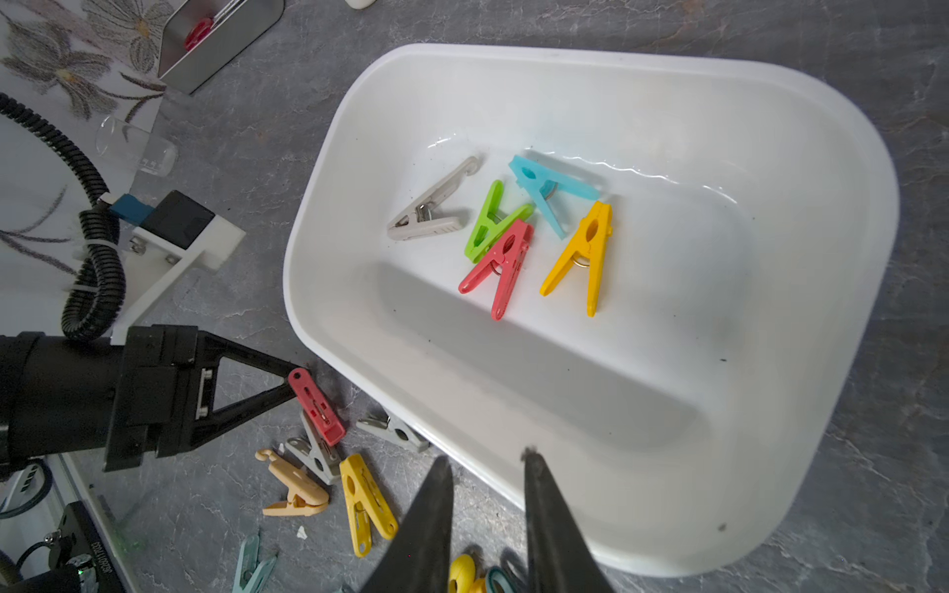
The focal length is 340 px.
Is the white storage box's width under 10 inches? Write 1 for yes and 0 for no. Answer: 1
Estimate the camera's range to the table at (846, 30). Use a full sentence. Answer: From the viewpoint of this photo, the table is 6.0 inches away.
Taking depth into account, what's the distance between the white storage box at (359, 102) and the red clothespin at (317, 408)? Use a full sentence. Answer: The actual distance between the white storage box and the red clothespin is close to 7.6 inches.
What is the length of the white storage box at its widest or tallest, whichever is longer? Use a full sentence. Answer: The longest measurement of the white storage box is around 9.6 inches.
